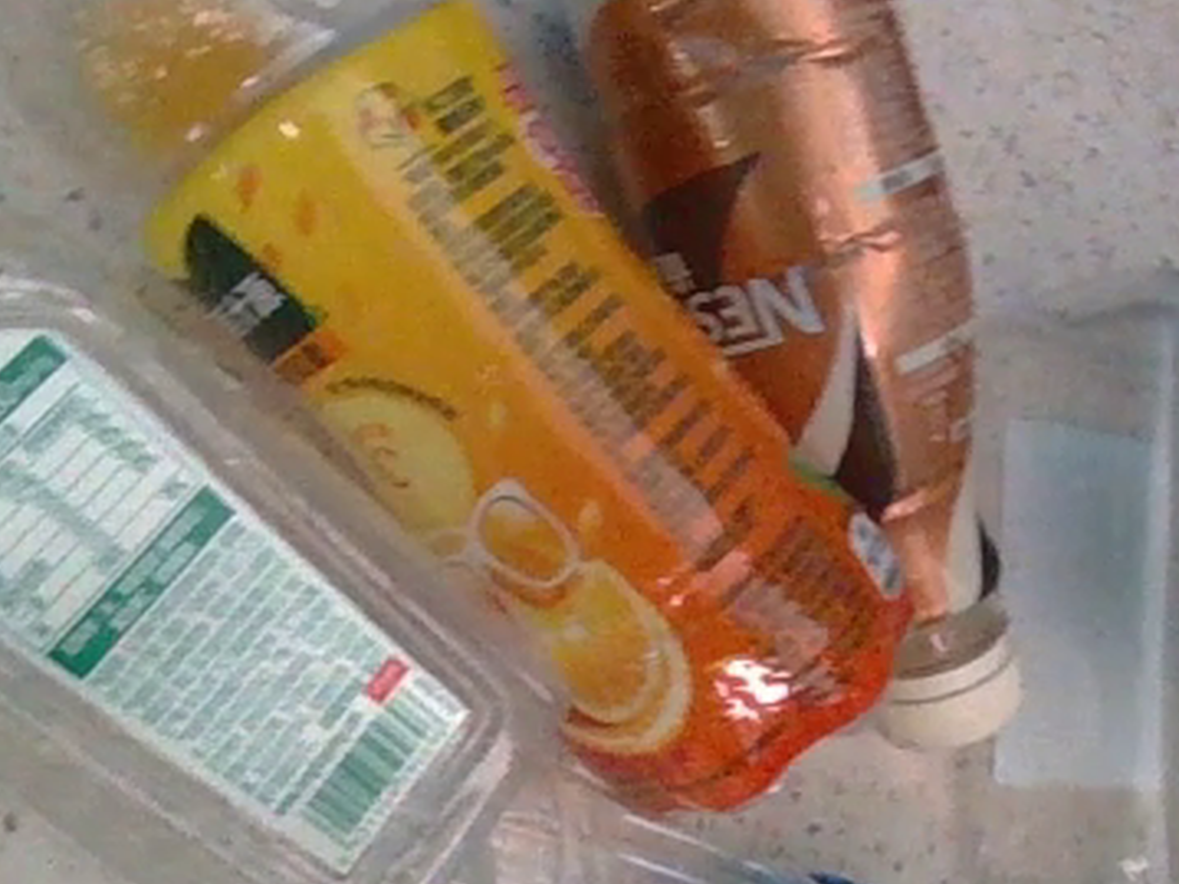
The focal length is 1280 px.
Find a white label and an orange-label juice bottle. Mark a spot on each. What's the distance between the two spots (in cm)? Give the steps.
White label: at (8, 478), depth ≈ 14.7 cm
Orange-label juice bottle: at (389, 231), depth ≈ 17.2 cm
Offset in the image plane ≈ 5.1 cm
Depth offset = 17.2 - 14.7 = 2.5 cm
Straight-line distance = √(offset in the image plane² + depth offset²) = √(5.1² + 2.5²) = 5.7 cm
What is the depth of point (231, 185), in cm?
16.8
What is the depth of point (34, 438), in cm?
14.8
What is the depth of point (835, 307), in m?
0.22
